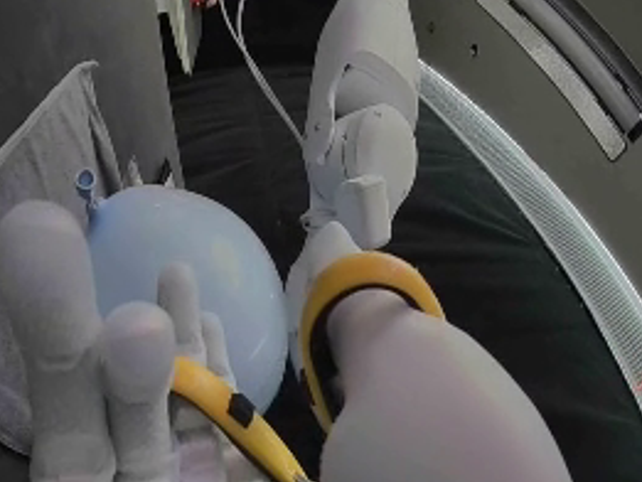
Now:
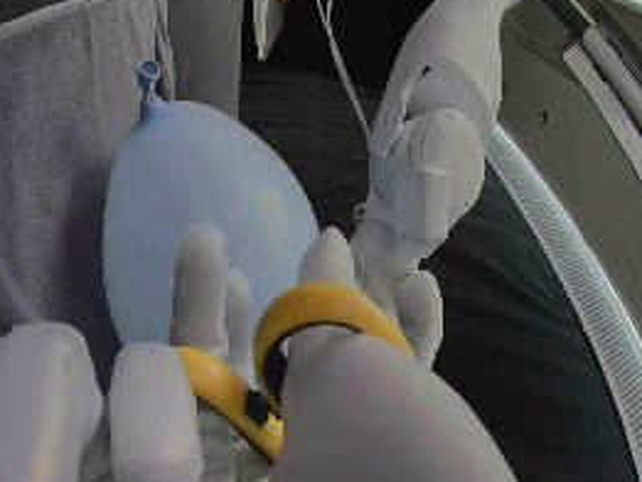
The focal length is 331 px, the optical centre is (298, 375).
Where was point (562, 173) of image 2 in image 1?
[499, 99]
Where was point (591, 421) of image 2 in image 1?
[568, 330]
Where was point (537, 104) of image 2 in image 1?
[464, 38]
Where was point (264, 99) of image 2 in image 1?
[196, 107]
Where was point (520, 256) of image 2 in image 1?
[472, 192]
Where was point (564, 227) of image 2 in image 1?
[511, 151]
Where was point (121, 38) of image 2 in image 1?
[60, 140]
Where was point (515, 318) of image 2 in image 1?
[477, 253]
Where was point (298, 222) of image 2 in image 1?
[250, 258]
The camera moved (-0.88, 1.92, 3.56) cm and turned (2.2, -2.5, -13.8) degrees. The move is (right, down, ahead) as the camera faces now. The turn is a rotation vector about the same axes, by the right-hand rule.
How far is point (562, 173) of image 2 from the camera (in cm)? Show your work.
Match in image 1: (499, 99)
Lens distortion: too large to triangulate
Depth ≈ 131.0 cm
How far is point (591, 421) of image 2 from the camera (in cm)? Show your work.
Match in image 1: (568, 330)
Lens distortion: too large to triangulate
Depth ≈ 100.2 cm
